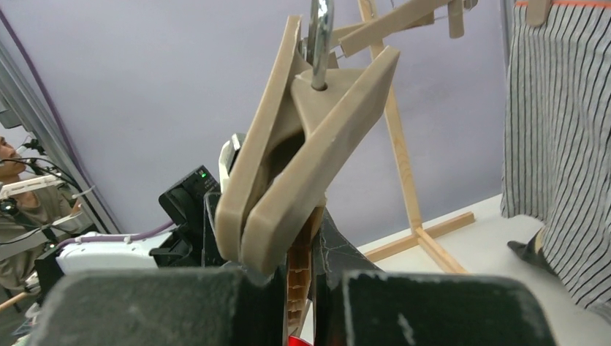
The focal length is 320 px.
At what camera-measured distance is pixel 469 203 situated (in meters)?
0.857

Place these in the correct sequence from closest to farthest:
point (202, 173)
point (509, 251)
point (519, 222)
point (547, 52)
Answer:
point (547, 52) → point (202, 173) → point (509, 251) → point (519, 222)

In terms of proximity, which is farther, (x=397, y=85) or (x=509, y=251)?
(x=397, y=85)

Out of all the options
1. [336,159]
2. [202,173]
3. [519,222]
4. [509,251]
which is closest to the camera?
[336,159]

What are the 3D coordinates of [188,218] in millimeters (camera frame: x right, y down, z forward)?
(-139, 54, 374)

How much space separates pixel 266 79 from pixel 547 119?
531 millimetres

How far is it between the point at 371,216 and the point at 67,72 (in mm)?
759

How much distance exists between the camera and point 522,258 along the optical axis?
559 millimetres

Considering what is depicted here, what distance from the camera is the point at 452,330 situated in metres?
0.030

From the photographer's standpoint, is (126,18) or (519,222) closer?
(126,18)

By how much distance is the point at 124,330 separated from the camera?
31mm

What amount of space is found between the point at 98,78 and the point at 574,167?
2.567 feet

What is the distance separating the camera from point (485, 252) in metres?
0.633

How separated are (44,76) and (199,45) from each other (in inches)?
12.58

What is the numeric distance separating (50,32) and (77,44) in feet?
0.161

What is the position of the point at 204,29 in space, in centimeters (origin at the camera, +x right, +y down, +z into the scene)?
(-20.7, -29.2, 64.2)

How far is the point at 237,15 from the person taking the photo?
641 millimetres

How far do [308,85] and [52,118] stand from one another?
0.778 m

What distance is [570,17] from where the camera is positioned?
23.2 cm

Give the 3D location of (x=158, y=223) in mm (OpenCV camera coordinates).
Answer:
(-360, 123, 766)

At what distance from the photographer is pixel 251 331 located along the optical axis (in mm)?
38

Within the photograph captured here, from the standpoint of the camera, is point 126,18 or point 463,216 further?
point 463,216

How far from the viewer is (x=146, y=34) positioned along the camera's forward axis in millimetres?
633
